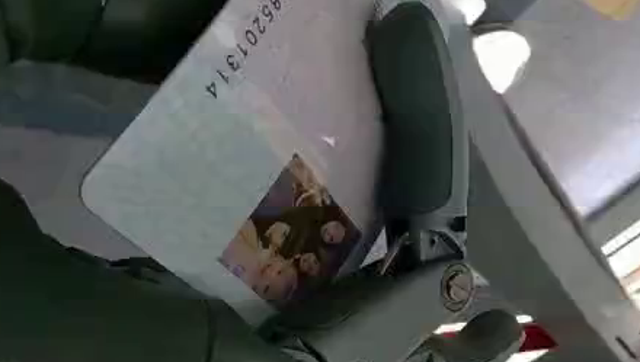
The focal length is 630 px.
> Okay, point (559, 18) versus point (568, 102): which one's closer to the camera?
Point (559, 18)
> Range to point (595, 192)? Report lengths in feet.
9.6 feet
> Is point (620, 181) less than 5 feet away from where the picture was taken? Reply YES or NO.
NO
